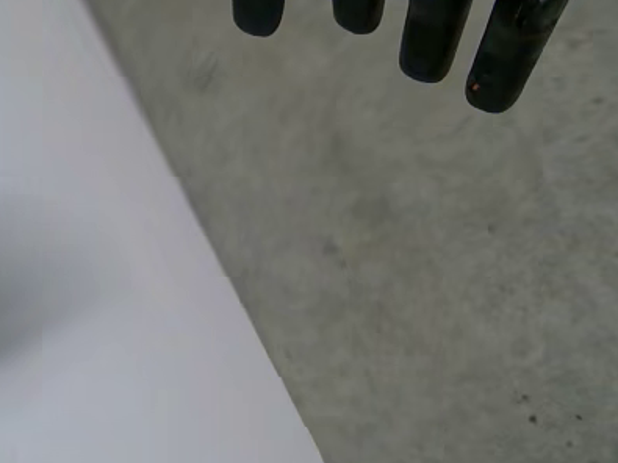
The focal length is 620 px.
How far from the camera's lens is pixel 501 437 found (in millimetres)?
619

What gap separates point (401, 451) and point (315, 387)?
10.8cm

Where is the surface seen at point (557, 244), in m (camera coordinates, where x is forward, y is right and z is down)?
(0.575, 0.219, 0.012)

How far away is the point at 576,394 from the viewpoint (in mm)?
601

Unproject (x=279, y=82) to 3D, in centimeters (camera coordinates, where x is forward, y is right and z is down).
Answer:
(57.6, -2.9, -13.8)

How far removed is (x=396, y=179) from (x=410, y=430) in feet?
0.834

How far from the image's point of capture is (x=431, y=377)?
2.019 feet

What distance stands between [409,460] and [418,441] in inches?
0.93

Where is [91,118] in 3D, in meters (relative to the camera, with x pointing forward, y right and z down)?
(0.492, -0.179, -0.093)

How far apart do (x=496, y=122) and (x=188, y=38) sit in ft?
0.952

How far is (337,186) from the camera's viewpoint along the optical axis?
589 mm

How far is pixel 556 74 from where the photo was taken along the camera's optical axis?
0.547 metres

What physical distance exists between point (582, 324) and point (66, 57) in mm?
512

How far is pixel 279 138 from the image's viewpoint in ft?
1.923

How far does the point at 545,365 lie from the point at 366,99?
29.8cm

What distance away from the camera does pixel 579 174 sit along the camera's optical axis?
0.561m

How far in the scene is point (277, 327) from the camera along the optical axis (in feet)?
2.045

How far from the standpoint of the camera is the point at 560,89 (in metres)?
0.549
